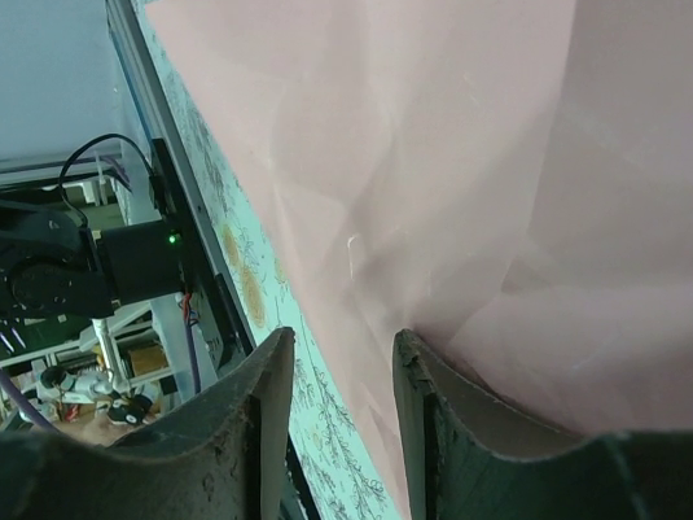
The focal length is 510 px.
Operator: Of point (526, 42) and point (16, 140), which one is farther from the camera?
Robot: point (16, 140)
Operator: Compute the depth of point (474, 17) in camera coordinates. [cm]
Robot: 10.7
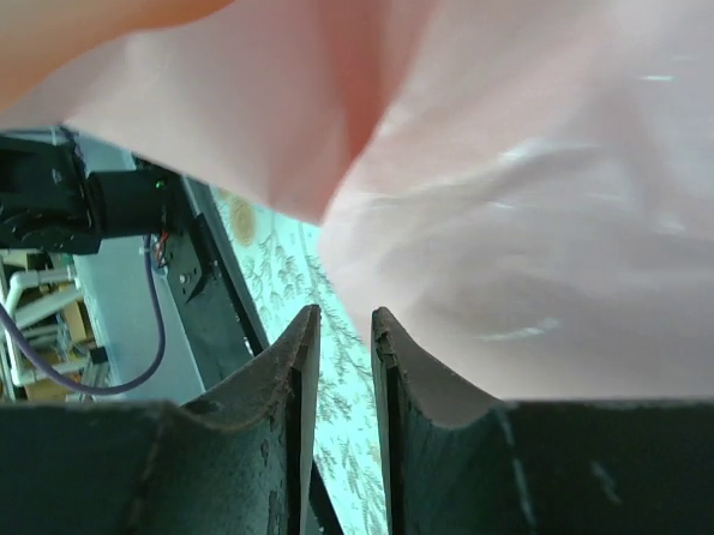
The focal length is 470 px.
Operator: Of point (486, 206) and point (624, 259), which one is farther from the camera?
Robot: point (486, 206)
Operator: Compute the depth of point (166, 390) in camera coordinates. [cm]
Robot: 55.9
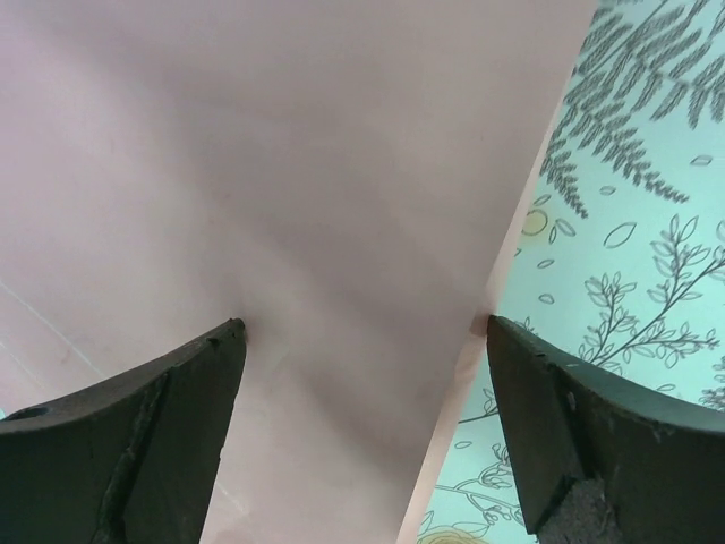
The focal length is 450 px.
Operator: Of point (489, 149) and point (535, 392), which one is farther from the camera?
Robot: point (489, 149)
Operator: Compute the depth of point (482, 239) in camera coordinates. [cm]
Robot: 14.5
